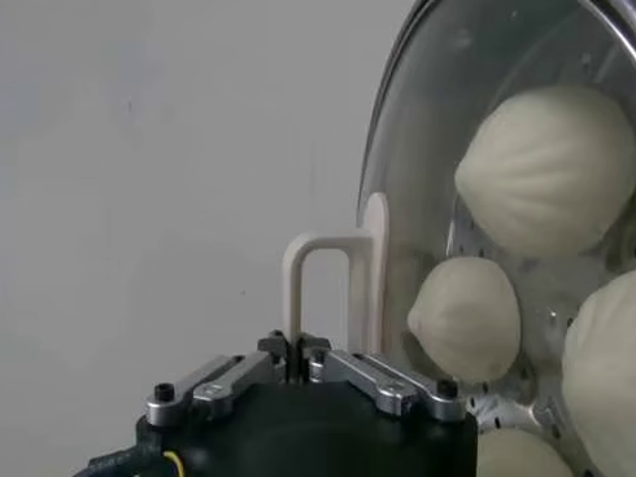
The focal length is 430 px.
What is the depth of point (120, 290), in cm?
53.6
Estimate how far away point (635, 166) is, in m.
0.163
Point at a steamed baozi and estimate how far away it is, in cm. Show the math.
Location: (547, 171)
Edge pixels: (506, 248), (594, 91)
Size in pixels = √((594 - 506)² + (248 - 91)²) = 180 px
True size ≈ 7.2 cm
Distance from the camera = focal length · true size / size in pixels = 430 · 7.2 / 180 = 17.2 cm
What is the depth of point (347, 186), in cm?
51.2
